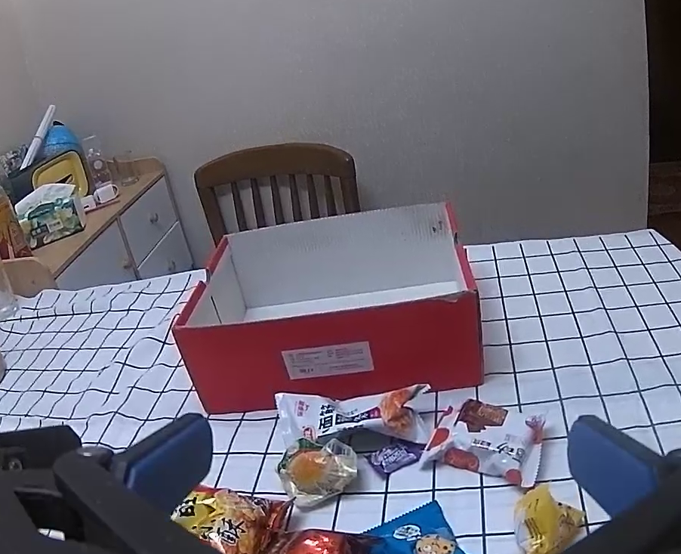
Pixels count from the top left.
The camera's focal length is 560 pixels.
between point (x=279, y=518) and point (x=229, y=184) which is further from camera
point (x=229, y=184)
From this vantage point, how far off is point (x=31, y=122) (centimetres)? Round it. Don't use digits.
one hundred thirty-four centimetres
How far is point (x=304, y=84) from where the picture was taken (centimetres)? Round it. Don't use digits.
one hundred thirty-two centimetres
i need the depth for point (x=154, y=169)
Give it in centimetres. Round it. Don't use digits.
one hundred forty-three centimetres
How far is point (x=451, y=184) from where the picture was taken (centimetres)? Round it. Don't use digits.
one hundred forty-one centimetres
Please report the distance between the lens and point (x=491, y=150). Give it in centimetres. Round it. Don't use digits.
one hundred thirty-six centimetres
